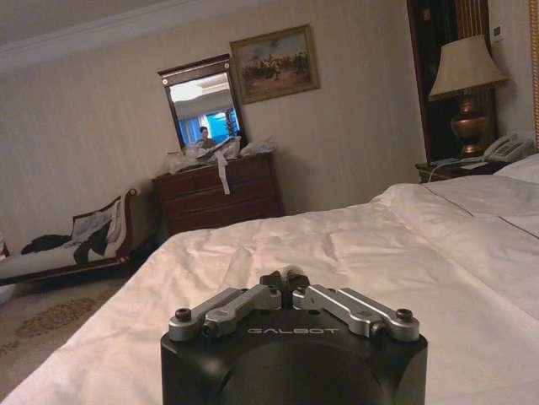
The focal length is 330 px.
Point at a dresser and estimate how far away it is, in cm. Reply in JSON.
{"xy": [218, 194], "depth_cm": 315.5}
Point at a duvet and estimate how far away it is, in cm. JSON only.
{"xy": [353, 245], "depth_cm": 111.5}
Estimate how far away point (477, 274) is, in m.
0.717
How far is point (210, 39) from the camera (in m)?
3.351
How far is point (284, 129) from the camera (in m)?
3.510
